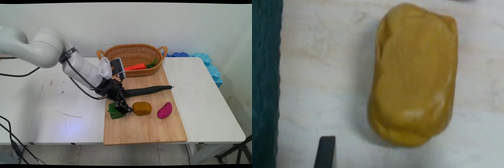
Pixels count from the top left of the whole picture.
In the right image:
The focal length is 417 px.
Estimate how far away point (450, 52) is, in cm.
25.2
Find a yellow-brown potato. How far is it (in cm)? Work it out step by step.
Location: (414, 75)
Edge pixels: (405, 146), (422, 8)
Apparent span = √((422 − 405)² + (146 − 8)²) = 139 px
Real span ≈ 8.6 cm
Distance from the camera = focal length × real span ÷ apparent span = 417 × 8.6 ÷ 139 = 25.8 cm
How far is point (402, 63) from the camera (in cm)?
24.8
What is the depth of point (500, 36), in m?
0.291
